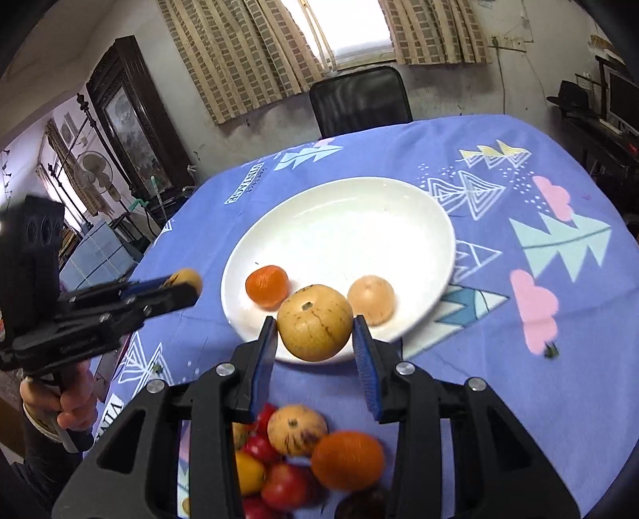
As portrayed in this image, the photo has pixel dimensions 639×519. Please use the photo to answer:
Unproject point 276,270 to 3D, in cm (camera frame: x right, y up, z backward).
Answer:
(-4.0, -0.9, -24.2)

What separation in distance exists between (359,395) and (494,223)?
23.4 cm

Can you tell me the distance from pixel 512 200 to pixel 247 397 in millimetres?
342

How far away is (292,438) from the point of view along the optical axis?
133mm

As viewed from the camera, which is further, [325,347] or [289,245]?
[289,245]

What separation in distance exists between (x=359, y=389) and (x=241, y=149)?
1.556 m

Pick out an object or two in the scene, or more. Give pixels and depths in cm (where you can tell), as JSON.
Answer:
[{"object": "larger round tan speckled fruit", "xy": [315, 327], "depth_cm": 10.3}, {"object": "blue patterned tablecloth", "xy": [519, 399]}]

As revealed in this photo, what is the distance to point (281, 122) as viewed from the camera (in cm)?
123.5

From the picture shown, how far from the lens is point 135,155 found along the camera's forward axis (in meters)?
1.299

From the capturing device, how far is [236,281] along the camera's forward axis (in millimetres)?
279

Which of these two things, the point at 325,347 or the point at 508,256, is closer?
the point at 325,347

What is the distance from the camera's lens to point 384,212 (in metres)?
0.295

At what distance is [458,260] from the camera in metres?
0.218

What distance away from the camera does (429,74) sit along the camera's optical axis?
87.1 cm

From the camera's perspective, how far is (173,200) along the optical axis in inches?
56.93

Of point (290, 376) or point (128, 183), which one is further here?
point (128, 183)

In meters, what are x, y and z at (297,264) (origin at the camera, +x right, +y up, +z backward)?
(-0.023, -0.004, -0.291)

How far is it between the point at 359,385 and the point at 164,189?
182.0 cm
